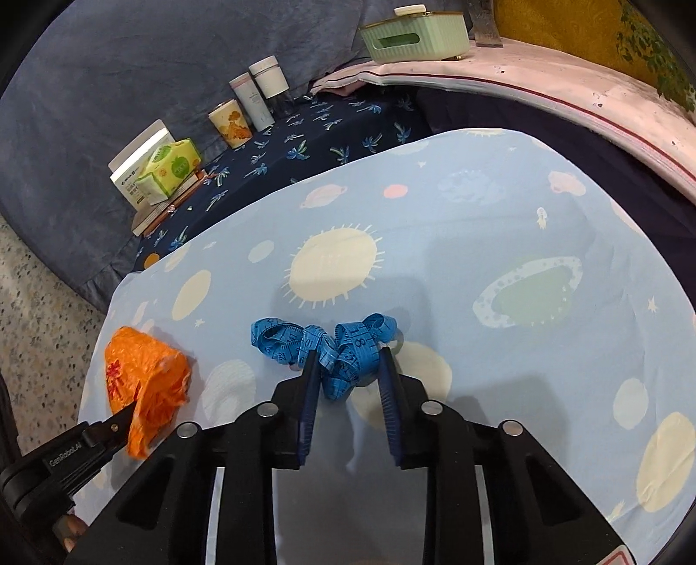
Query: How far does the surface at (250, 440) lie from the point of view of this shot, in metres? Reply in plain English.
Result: The z-distance from the camera to the surface at (250, 440) is 0.063 metres.
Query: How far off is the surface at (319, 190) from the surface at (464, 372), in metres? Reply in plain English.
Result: The direct distance between the surface at (464, 372) and the surface at (319, 190) works out to 0.199 metres.
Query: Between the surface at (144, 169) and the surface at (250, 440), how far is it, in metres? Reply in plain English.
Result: The surface at (144, 169) lies at a distance from the surface at (250, 440) of about 0.656 metres.
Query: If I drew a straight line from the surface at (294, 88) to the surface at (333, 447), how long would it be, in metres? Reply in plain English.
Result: The Euclidean distance from the surface at (294, 88) to the surface at (333, 447) measures 0.871 metres.
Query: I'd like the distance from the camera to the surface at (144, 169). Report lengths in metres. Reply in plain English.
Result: The surface at (144, 169) lies at roughly 0.430 metres from the camera.
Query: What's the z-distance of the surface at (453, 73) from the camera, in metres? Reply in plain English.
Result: The camera is separated from the surface at (453, 73) by 0.283 metres.
